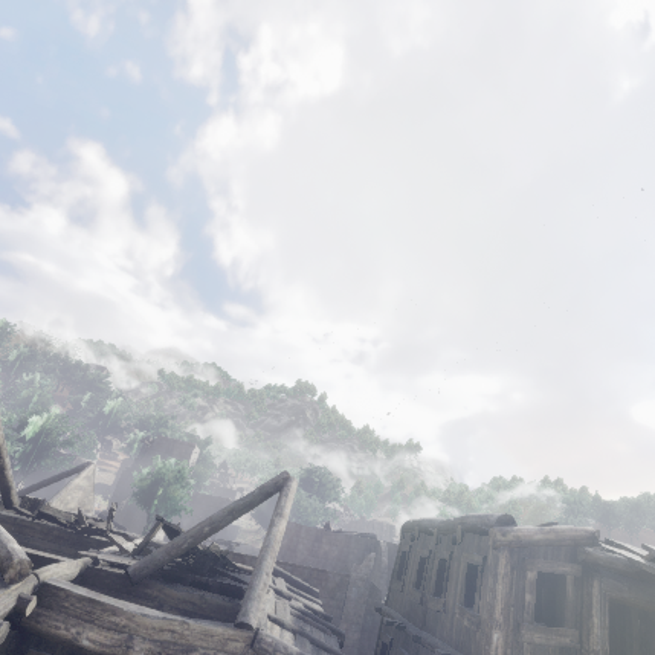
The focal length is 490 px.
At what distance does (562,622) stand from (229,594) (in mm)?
8772

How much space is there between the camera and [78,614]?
10.7 meters

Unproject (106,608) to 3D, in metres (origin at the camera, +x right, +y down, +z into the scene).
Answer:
(-4.24, 5.50, 10.79)

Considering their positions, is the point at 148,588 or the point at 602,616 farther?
the point at 148,588

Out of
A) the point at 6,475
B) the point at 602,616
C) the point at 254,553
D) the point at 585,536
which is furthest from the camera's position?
the point at 254,553

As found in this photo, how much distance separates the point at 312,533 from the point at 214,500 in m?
12.3

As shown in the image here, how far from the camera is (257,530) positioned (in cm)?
8237

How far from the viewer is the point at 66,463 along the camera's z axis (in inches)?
1884

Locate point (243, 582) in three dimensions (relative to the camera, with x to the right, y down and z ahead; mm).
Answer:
(-2156, 7004, 14581)

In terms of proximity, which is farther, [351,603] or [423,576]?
[351,603]

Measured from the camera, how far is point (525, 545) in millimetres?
10793

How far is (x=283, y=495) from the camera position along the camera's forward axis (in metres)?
14.8

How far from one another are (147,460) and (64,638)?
47383mm

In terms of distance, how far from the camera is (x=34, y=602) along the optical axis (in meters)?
10.4

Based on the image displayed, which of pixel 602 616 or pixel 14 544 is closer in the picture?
pixel 602 616

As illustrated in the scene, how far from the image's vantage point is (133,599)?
13.0 meters

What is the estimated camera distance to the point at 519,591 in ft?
34.5

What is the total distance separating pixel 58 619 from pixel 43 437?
141 feet

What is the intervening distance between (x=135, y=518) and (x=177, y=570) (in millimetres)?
43250

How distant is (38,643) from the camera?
34.9ft

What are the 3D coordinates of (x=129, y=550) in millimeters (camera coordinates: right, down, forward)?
(-6087, 6992, 17062)

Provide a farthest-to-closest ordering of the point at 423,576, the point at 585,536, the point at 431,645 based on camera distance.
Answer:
the point at 423,576 → the point at 431,645 → the point at 585,536

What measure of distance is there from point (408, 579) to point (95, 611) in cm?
987
